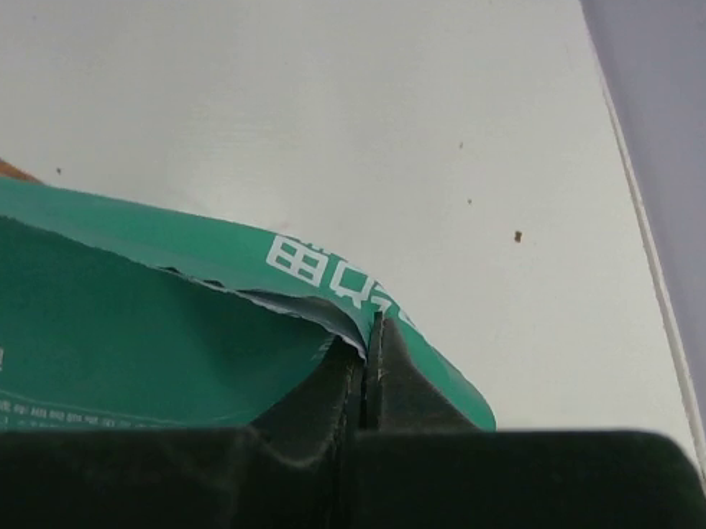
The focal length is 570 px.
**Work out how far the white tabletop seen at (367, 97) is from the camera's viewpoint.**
Close to 21.6in.

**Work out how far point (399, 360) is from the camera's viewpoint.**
Close to 4.4in.

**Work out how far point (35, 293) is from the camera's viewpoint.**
Close to 5.8in.

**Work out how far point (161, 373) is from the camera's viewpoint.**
Close to 6.2in.

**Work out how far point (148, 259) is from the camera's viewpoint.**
Close to 5.5in.

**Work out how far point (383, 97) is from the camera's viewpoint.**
Close to 21.8in.

